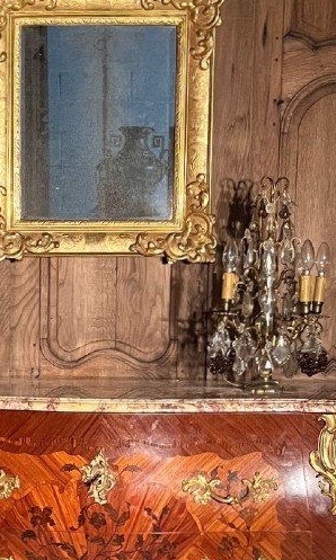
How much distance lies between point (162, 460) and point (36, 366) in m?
0.67

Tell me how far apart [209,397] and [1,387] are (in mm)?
571

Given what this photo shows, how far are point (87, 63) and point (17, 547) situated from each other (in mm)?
1398

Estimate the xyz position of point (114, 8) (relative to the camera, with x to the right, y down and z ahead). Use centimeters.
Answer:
(-16, -79, 320)

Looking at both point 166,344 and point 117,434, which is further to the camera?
point 166,344

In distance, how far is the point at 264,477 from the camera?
2781 millimetres

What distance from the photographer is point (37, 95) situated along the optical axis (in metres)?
3.21

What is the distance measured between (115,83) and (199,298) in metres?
0.68

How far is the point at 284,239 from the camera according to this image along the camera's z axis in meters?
3.12

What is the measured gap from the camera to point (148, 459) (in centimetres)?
274

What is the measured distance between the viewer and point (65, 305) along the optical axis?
3.26 metres

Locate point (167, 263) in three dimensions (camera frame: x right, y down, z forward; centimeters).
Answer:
(0, -5, 327)

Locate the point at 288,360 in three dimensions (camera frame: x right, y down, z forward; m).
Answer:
(0.33, 0.22, 3.01)

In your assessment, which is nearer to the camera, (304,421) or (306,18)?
(304,421)

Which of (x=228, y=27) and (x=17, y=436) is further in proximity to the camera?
(x=228, y=27)

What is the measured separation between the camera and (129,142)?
3221 mm

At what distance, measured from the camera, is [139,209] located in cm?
323

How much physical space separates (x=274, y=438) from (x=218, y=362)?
1.07 feet

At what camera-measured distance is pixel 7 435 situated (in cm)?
273

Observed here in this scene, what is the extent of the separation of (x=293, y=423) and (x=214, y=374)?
448mm

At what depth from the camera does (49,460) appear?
273 centimetres
